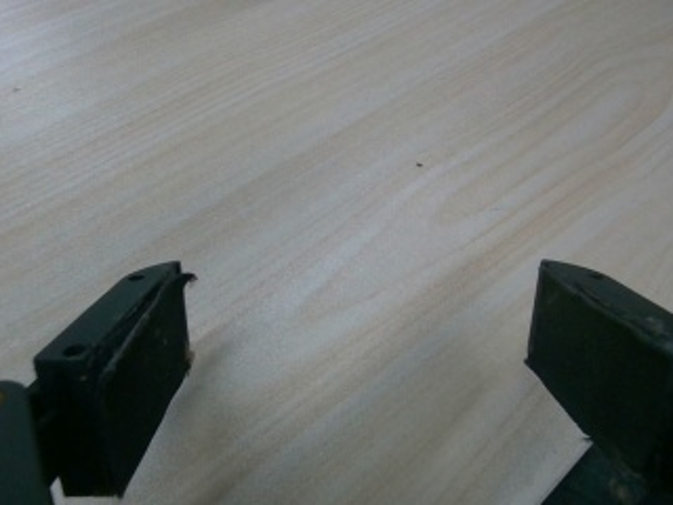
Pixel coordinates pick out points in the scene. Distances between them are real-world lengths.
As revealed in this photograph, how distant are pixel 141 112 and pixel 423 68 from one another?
0.324 feet

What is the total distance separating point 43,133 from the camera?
0.133 meters

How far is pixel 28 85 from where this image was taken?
142mm

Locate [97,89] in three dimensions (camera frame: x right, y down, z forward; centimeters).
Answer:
(-7.7, -5.3, 14.4)

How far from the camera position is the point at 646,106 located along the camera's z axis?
0.551ft

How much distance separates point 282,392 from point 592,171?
0.121 m

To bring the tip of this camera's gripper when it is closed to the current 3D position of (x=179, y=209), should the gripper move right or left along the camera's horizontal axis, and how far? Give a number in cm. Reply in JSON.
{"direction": "left", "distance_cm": 5.1}

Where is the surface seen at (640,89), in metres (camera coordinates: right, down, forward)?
(0.113, -0.061, 0.172)

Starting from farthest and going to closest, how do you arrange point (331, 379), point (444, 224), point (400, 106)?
point (400, 106)
point (444, 224)
point (331, 379)

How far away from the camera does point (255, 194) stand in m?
0.131

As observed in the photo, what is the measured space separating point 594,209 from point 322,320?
9.2 cm

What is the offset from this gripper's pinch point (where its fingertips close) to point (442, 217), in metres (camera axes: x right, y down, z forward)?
(0.024, -0.017, 0.022)

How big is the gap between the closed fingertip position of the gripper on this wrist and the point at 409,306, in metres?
0.016

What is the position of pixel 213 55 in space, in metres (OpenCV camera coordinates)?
(-0.043, -0.069, 0.157)

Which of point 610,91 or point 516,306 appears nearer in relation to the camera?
point 516,306

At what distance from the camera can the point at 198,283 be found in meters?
0.116

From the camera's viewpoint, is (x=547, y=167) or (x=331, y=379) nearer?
(x=331, y=379)

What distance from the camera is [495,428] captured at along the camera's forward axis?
0.351ft

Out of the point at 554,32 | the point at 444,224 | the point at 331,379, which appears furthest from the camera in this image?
the point at 554,32

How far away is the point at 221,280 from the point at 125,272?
0.081 feet

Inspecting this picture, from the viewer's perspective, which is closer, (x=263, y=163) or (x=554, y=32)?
(x=263, y=163)

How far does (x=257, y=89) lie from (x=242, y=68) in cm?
1.1

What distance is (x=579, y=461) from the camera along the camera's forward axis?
10.6cm

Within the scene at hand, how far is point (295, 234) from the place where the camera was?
4.96 inches

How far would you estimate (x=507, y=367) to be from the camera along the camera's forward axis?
0.376ft

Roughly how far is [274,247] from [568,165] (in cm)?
10.0

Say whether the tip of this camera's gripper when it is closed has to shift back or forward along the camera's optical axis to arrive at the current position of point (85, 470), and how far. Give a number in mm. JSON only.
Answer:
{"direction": "back", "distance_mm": 54}
